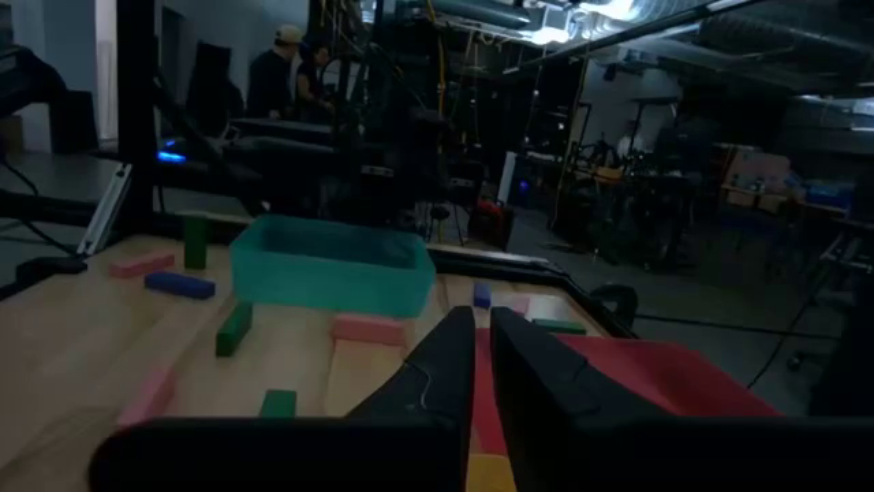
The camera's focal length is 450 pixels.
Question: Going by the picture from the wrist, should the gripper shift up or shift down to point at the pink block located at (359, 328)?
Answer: down

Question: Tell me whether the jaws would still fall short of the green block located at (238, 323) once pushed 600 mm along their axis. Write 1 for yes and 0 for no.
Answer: 0

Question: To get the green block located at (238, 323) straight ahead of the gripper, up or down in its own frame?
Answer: down

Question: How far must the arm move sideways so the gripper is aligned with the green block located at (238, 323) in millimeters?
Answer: left by 219 mm

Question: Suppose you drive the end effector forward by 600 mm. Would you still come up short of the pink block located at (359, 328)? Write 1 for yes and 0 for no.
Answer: 0

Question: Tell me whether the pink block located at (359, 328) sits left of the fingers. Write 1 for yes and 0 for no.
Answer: 1

